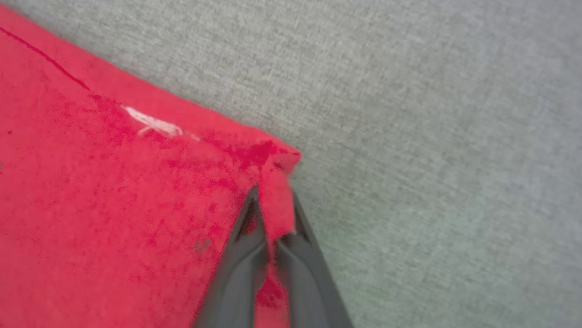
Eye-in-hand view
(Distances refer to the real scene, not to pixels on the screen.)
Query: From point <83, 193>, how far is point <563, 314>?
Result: Roughly 17.7 centimetres.
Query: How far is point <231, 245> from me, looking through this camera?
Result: Estimated at 7.8 centimetres.
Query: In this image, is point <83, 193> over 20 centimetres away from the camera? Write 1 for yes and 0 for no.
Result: 0
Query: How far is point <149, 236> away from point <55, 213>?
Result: About 3.2 centimetres apart.
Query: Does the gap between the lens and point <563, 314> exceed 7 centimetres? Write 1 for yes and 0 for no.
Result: 1
